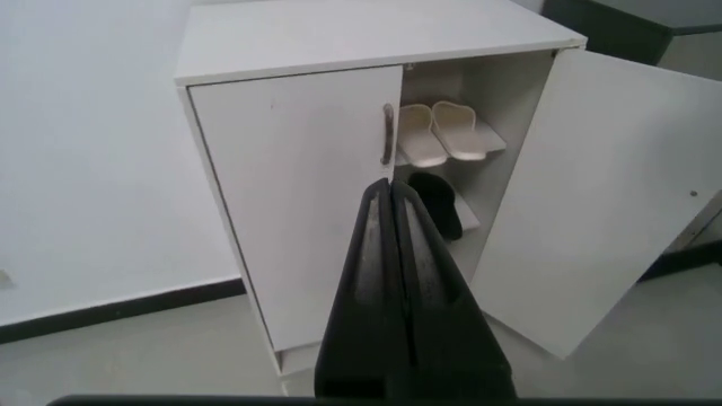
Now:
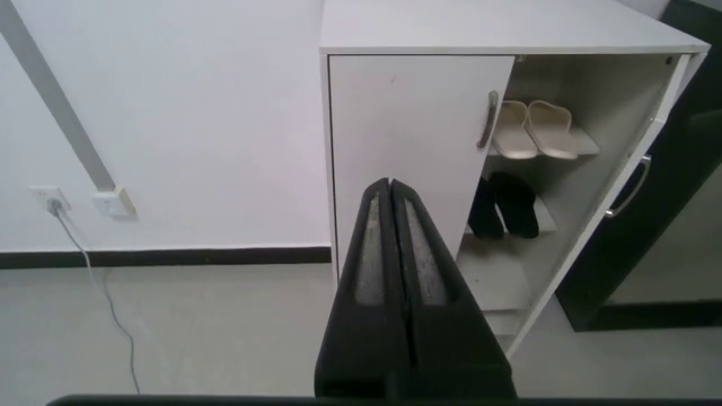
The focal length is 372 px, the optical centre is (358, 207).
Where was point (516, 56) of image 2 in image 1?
[403, 65]
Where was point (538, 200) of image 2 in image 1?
[459, 199]
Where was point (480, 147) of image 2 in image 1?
[384, 162]
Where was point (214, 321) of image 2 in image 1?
[134, 384]
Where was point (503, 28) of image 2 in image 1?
[387, 35]
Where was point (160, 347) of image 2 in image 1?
out of view
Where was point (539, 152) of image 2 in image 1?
[449, 156]
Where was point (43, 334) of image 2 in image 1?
out of view
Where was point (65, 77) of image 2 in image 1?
out of view
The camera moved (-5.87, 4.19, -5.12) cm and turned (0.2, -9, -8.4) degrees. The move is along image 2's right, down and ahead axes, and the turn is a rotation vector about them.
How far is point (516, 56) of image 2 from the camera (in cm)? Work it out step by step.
Match in image 1: (403, 65)
Lens distortion: small
Corrected for the turn = (403, 65) rotated by (-0.2, 9, 8.4) degrees = (485, 74)
Shift in x = 485 - 516 = -31 px
Pixels from centre = 485 - 358 = 127 px
Depth = (focal length * move right - pixels from centre * move ahead) / shift = (372 * (-5.87) - 127 * (-5.12)) / (-31) = (-2183.64 - (-650.24)) / (-31) = -1533.4 / (-31) = 49.5 cm
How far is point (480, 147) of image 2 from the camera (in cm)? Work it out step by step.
Match in image 1: (384, 162)
Lens distortion: small
Corrected for the turn = (384, 162) rotated by (-0.2, 9, 8.4) degrees = (450, 171)
Shift in x = 450 - 480 = -30 px
Pixels from centre = 450 - 358 = 92 px
Depth = (focal length * move right - pixels from centre * move ahead) / shift = (372 * (-5.87) - 92 * (-5.12)) / (-30) = (-2183.64 - (-471.04)) / (-30) = -1712.6 / (-30) = 57.1 cm
